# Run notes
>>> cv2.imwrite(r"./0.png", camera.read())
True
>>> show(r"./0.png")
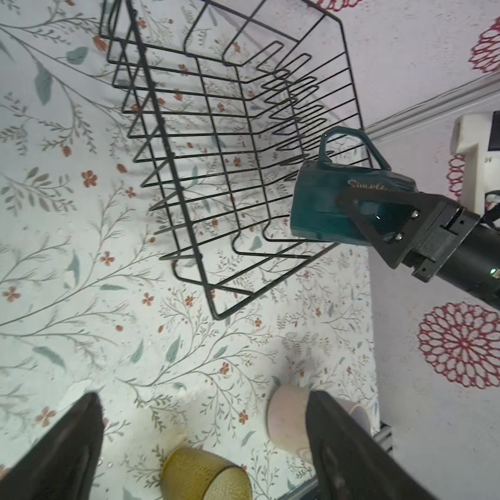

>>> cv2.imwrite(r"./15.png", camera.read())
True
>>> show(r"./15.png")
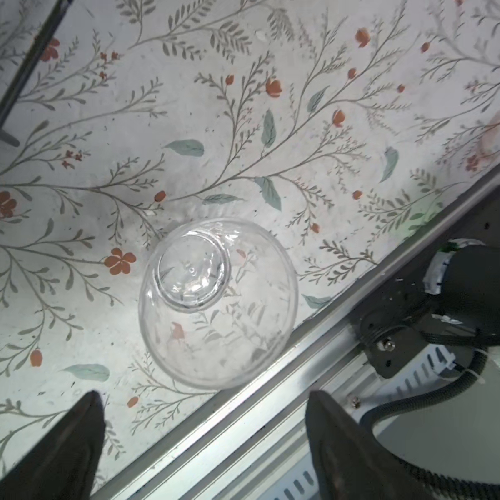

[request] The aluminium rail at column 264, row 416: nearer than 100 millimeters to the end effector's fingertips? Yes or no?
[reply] no
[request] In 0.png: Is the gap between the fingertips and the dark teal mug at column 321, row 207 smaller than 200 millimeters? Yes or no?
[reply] no
